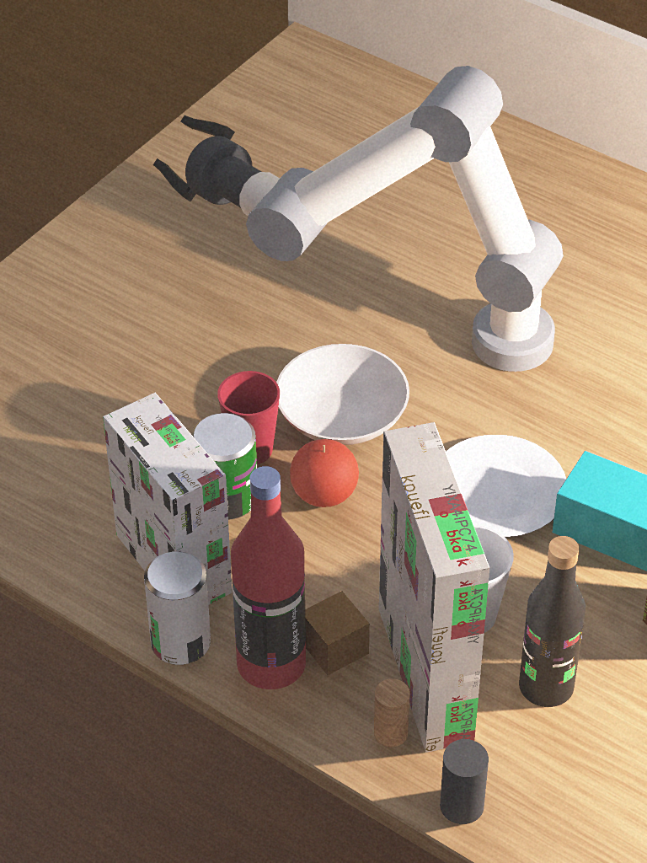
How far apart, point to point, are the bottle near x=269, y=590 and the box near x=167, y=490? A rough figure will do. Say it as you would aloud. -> sixteen centimetres
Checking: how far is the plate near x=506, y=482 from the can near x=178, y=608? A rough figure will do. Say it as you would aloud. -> forty-seven centimetres
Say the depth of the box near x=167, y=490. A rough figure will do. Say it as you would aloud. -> two hundred eighteen centimetres
